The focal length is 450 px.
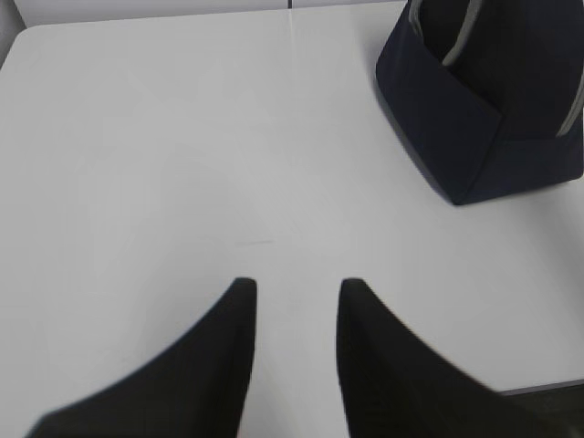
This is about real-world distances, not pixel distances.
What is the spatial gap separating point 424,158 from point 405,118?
0.177 feet

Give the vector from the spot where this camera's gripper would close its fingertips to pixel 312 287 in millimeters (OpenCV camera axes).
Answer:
(16, 42, 273)

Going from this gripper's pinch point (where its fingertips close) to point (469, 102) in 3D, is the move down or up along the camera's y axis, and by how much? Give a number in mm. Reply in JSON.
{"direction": "up", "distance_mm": 118}

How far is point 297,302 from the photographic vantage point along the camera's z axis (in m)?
0.385

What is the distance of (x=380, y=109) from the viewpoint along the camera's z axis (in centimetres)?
53.9

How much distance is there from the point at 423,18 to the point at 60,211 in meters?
0.403

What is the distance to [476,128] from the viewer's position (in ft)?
1.272

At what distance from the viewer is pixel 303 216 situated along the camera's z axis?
0.442m

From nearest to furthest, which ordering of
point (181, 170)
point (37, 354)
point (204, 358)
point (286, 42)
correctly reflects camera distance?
1. point (204, 358)
2. point (37, 354)
3. point (181, 170)
4. point (286, 42)

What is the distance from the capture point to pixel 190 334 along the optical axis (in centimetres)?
8.6

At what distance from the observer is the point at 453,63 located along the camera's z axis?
39.9 cm

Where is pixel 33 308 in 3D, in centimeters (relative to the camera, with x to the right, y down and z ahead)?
(-21.9, 8.9, 38.4)

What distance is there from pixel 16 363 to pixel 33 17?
536 mm

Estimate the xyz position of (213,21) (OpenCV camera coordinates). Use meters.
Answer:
(-0.117, -0.271, 0.672)

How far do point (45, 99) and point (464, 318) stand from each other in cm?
53.3

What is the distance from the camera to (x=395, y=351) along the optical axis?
8.1 centimetres

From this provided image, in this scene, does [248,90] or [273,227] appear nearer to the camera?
[273,227]

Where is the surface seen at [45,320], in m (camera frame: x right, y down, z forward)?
(-0.205, 0.097, 0.377)

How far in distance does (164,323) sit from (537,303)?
0.312 meters

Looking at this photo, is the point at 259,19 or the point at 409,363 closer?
the point at 409,363

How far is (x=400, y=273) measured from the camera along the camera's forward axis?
40.0cm

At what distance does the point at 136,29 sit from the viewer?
661mm

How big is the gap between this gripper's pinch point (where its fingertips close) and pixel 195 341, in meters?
0.044

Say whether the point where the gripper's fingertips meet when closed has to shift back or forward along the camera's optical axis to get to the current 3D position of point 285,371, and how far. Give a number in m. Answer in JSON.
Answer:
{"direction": "forward", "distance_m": 0.228}

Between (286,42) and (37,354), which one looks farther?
(286,42)

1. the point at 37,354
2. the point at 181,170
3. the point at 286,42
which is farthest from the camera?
the point at 286,42

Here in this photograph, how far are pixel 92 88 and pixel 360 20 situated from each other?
386mm
